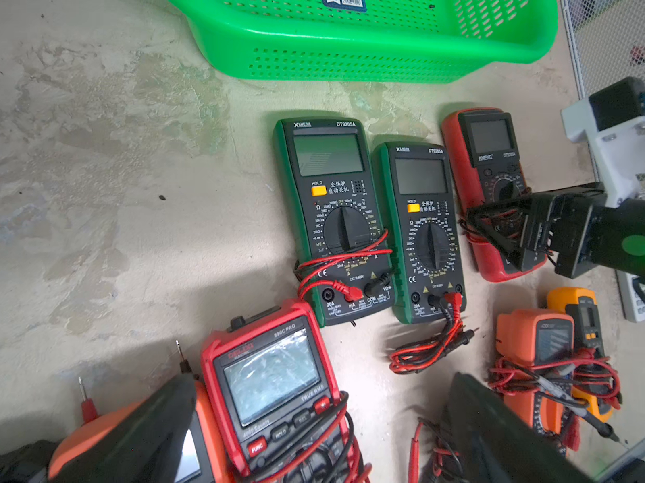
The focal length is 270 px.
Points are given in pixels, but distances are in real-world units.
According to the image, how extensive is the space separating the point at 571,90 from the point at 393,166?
0.412 metres

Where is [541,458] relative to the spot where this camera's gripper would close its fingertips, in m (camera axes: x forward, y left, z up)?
(-0.031, -0.051, 0.000)

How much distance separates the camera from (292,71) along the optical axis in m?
0.233

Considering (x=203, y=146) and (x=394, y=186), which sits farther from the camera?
(x=394, y=186)

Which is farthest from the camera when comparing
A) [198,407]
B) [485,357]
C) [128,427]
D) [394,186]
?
[485,357]

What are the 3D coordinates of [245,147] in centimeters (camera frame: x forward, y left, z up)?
(23.7, 6.7, 7.7)

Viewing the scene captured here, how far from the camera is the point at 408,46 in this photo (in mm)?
202

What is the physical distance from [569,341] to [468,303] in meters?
0.110

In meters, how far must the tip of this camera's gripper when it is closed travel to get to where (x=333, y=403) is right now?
0.112

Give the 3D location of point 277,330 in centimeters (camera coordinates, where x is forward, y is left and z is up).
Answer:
(18.3, 3.0, -5.5)

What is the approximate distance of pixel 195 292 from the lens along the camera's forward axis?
21.3 centimetres

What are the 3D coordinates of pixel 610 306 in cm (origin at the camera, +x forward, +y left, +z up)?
(40.2, -43.3, -9.2)

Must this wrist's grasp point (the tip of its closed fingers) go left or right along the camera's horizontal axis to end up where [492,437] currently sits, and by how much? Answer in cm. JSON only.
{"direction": "right", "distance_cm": 4.7}

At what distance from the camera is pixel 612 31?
40.3 cm

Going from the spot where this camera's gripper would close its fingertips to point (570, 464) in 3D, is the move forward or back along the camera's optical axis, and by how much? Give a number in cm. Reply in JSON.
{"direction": "back", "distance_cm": 3.3}

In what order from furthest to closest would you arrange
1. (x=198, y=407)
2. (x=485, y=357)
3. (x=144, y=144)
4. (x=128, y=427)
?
(x=485, y=357) > (x=144, y=144) > (x=198, y=407) > (x=128, y=427)

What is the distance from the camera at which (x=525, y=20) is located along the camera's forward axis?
275mm

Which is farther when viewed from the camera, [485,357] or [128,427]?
[485,357]

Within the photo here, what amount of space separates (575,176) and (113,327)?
23.48 inches

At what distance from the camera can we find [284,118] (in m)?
0.252

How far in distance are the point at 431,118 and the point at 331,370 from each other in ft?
0.931

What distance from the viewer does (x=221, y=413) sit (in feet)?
0.542

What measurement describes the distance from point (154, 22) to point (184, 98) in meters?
0.063

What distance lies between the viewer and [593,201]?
205mm

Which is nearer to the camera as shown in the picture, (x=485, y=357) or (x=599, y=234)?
(x=599, y=234)

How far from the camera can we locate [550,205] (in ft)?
0.704

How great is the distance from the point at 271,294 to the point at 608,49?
2.005ft
